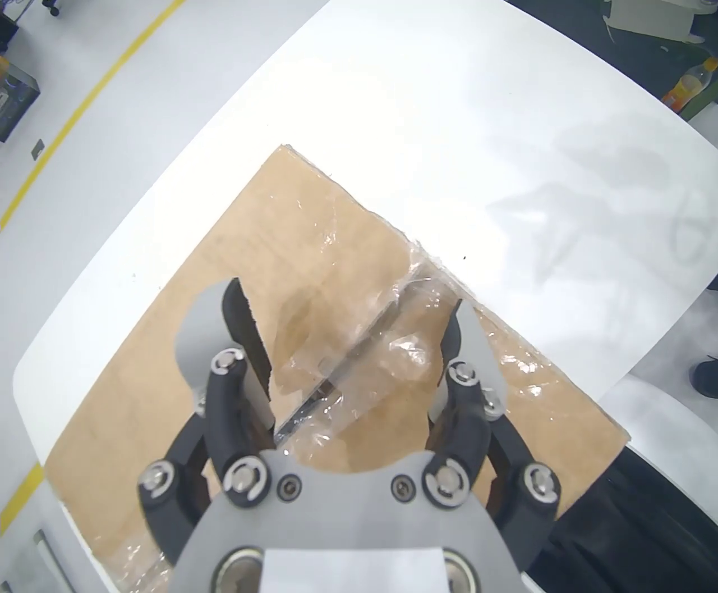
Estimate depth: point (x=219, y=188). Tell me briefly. The range from the camera to point (x=219, y=188) is 15 in.
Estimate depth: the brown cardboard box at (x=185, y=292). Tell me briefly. The range from the camera to the brown cardboard box at (x=185, y=292) is 7 in.
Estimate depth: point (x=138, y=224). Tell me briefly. The range from the camera to point (x=138, y=224) is 16 in.
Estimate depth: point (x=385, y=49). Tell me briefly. The range from the camera to point (x=385, y=49) is 13 in.
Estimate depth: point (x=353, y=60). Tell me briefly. The range from the camera to point (x=353, y=60) is 14 in.
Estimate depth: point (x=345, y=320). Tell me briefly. The range from the camera to point (x=345, y=320) is 6 in.
